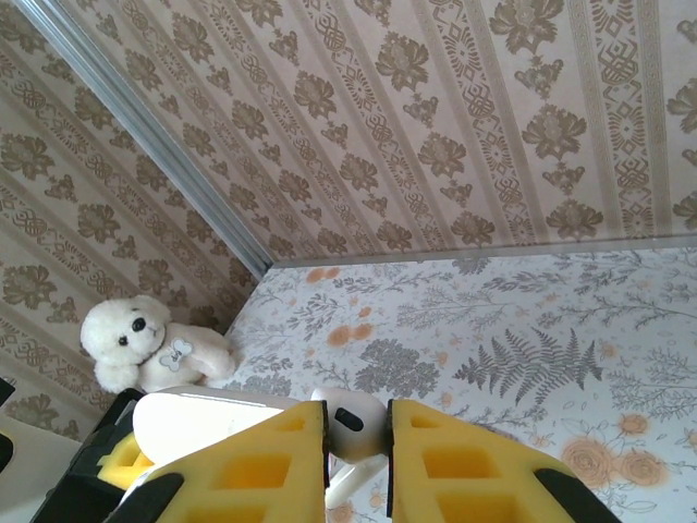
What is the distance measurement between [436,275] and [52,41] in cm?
70.5

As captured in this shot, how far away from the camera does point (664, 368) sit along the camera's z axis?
16.01 inches

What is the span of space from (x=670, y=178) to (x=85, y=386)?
87.1cm

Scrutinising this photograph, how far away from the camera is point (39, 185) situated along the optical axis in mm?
645

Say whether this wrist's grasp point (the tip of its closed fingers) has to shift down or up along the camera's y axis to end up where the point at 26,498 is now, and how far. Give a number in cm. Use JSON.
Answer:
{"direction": "down", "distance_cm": 5.0}

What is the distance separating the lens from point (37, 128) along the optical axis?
2.119 ft

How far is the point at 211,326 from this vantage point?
0.87 m

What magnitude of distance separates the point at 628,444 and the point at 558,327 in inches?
5.67

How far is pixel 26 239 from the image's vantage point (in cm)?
63.0

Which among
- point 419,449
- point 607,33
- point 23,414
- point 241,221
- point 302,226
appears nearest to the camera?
point 419,449

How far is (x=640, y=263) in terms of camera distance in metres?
0.50

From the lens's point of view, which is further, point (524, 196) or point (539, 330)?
point (524, 196)

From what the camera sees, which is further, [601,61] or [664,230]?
[664,230]

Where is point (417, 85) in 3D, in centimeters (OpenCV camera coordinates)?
(8.1, -21.5, 51.8)

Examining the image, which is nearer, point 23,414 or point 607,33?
point 607,33

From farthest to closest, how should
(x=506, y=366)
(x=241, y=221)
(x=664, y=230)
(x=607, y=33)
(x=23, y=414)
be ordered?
(x=241, y=221), (x=23, y=414), (x=664, y=230), (x=506, y=366), (x=607, y=33)

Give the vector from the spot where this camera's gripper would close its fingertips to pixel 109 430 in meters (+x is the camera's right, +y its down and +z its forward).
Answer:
(-0.090, 0.026, 0.060)

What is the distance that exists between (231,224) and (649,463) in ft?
2.56

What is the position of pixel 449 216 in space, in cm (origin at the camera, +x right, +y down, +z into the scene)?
(15.0, -6.9, 65.4)

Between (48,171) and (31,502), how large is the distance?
65.7 cm

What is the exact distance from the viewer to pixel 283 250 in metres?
0.92

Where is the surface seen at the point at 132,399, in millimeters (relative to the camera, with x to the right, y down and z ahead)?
(-98, 61, 187)

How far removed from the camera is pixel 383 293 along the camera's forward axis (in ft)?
2.23

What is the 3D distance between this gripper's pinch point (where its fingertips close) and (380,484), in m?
0.42

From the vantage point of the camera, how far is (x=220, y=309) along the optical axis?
0.89 meters

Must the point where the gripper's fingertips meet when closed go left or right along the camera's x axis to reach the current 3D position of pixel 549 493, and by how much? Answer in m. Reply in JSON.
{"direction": "right", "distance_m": 0.025}

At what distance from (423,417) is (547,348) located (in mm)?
456
